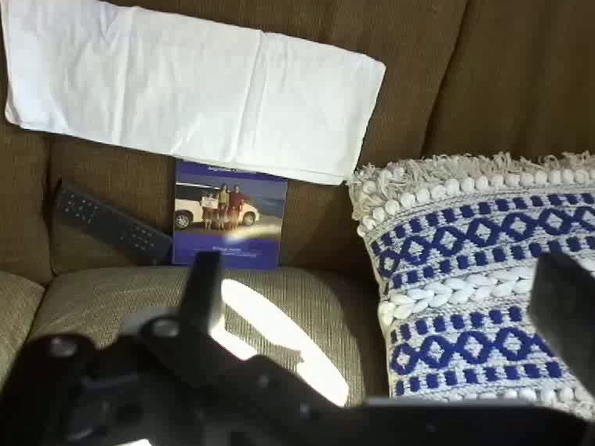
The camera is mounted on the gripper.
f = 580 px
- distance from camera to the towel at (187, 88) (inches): 29.2
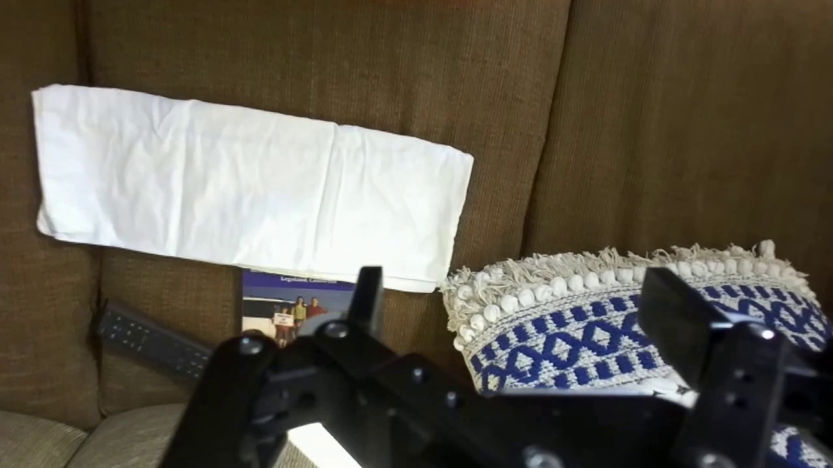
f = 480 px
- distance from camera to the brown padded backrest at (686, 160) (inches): 23.2
